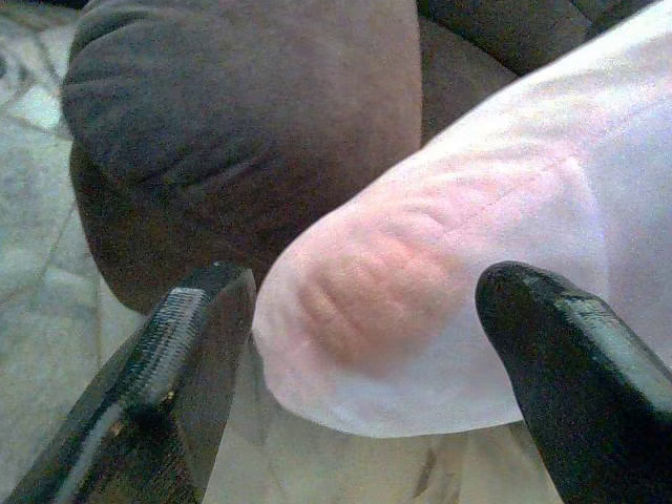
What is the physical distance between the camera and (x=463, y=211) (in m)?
0.122

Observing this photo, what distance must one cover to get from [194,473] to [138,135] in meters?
0.194

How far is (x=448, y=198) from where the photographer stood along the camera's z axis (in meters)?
0.127

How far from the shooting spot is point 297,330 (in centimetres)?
14.8

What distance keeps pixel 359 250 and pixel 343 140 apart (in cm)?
14.5

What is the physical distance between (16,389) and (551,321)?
0.734 metres

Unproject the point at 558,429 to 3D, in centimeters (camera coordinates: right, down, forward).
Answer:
(3.8, 3.1, 7.3)

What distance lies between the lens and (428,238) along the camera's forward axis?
0.405ft

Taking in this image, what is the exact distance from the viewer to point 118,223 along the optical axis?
0.343 metres

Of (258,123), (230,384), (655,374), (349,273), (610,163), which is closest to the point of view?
(655,374)

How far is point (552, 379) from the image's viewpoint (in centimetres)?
7.4

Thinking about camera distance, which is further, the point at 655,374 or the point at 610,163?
the point at 610,163

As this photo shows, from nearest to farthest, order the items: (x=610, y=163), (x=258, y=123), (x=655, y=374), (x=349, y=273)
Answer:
(x=655, y=374) → (x=610, y=163) → (x=349, y=273) → (x=258, y=123)

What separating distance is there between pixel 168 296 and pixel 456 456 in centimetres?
97.4

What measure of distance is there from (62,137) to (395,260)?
2.728 ft

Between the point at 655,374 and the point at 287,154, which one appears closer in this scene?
the point at 655,374

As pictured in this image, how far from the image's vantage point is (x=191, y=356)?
0.207 feet

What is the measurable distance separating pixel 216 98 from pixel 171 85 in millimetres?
23

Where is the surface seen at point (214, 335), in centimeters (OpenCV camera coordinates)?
(-2.1, 1.4, 7.3)

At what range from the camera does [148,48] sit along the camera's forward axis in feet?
0.712

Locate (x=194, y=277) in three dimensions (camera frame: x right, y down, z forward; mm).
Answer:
(-29, 5, 85)

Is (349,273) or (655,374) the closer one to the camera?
(655,374)

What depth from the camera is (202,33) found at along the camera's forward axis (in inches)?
8.97
